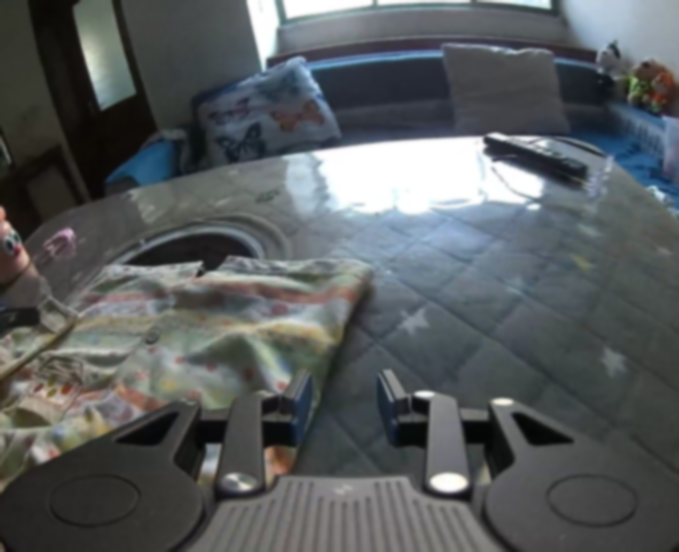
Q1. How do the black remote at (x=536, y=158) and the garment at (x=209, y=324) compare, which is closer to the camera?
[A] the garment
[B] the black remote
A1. [A]

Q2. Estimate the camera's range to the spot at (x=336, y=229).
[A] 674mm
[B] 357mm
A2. [B]

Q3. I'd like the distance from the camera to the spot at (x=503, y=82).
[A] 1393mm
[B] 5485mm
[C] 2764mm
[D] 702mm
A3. [A]

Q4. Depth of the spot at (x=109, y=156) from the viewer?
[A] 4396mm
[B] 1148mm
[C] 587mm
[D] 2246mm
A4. [D]

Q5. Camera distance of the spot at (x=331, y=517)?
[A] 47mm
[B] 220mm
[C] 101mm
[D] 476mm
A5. [A]

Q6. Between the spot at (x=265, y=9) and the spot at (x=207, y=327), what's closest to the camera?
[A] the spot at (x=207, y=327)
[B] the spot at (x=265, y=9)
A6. [A]

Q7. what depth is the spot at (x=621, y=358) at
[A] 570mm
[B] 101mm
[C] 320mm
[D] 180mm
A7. [D]

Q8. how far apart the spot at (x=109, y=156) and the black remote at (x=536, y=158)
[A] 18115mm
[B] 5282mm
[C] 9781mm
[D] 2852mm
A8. [D]

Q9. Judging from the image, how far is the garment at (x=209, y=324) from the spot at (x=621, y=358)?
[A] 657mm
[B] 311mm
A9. [B]

